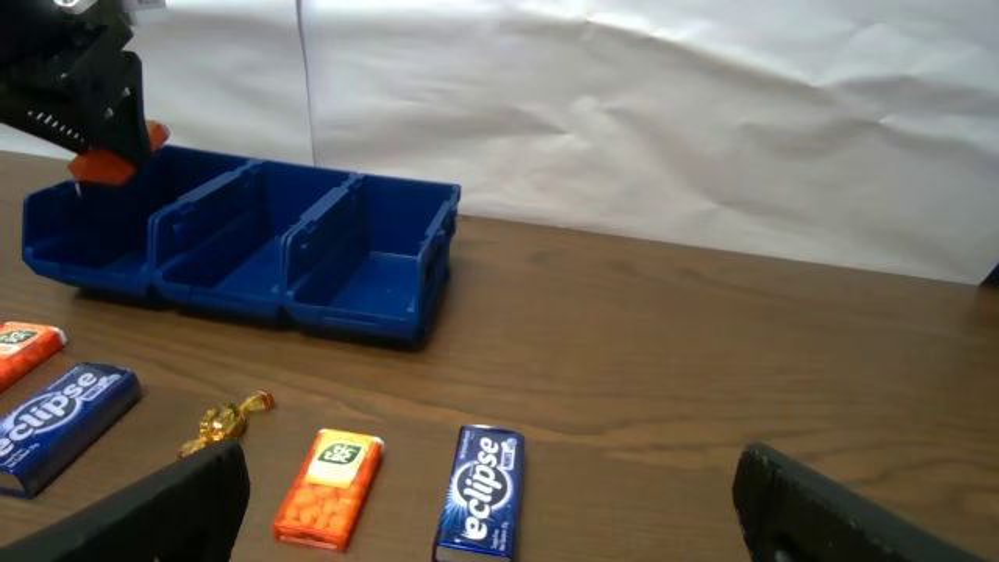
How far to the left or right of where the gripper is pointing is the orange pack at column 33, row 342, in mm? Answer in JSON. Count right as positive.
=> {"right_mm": -309}
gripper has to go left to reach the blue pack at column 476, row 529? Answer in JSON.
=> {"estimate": true}
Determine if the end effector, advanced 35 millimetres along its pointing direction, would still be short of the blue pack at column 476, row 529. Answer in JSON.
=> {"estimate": true}
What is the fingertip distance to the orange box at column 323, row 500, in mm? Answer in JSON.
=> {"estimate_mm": 199}
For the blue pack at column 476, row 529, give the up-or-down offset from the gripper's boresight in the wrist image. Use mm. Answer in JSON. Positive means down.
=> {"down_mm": 142}
